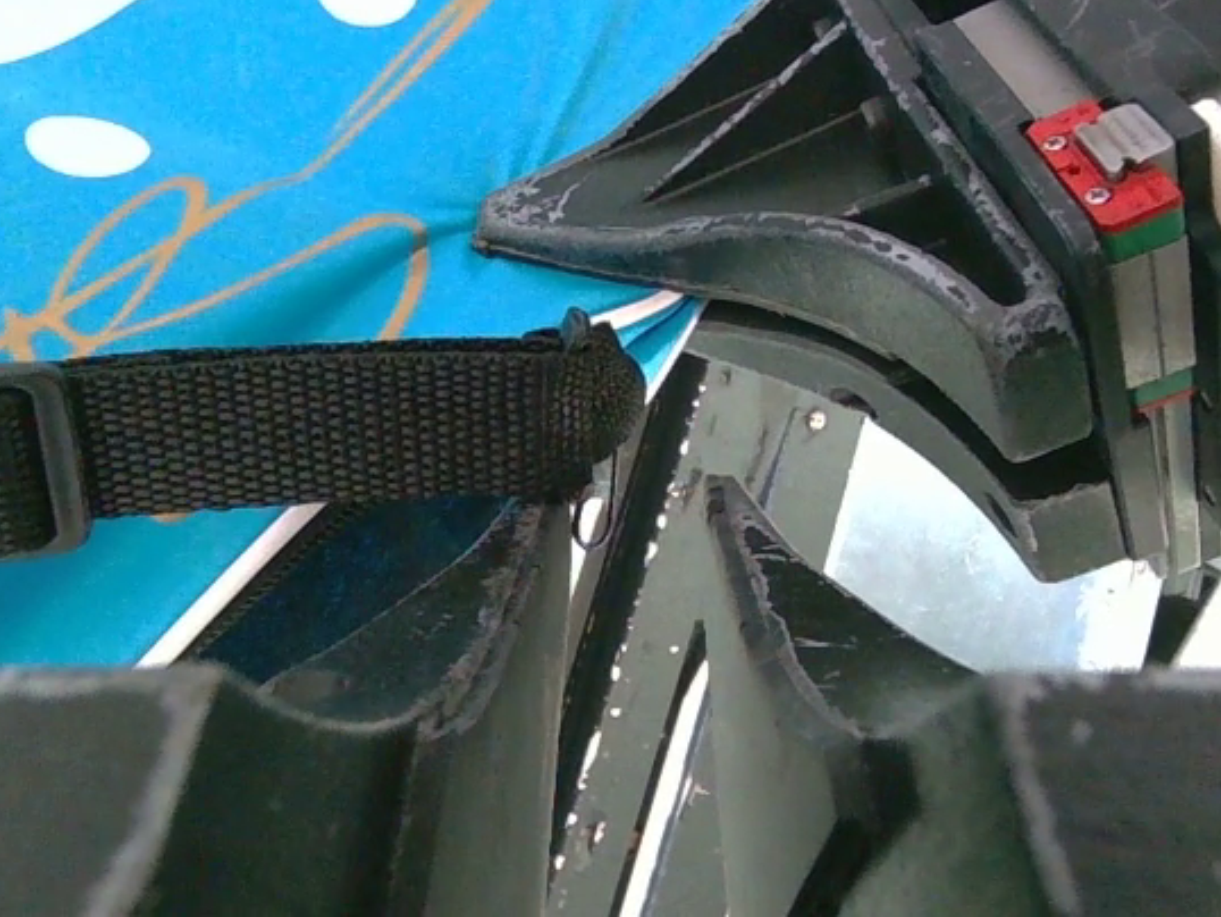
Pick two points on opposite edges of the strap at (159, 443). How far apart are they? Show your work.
True size ≈ 1.9 cm
Edges: (152, 351), (165, 512)
Apparent size = sqrt((165 - 152)^2 + (512 - 351)^2) = 162 px
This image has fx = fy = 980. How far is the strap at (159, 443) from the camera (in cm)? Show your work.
Distance = focal length * true size / apparent size = 980 * 1.9 / 162 = 11.5 cm
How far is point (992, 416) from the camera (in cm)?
11.3
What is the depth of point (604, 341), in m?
0.13
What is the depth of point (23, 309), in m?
0.15
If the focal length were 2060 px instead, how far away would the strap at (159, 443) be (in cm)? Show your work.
Distance = focal length * true size / apparent size = 2060 * 1.9 / 162 = 24.2 cm
